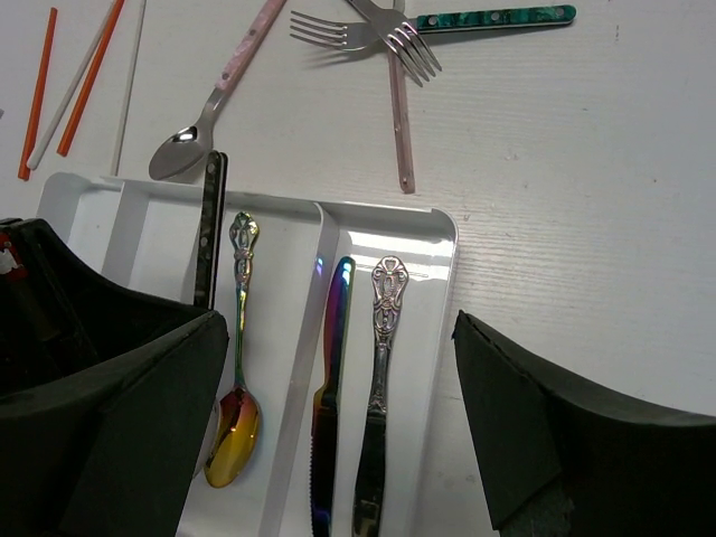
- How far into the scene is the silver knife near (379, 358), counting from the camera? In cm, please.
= 31.3
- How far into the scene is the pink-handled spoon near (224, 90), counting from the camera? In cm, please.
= 38.3
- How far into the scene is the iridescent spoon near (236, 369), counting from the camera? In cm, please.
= 33.5
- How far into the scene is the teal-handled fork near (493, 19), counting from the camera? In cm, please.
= 32.6
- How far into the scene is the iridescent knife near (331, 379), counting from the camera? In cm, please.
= 32.0
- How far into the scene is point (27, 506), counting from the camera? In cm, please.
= 6.4
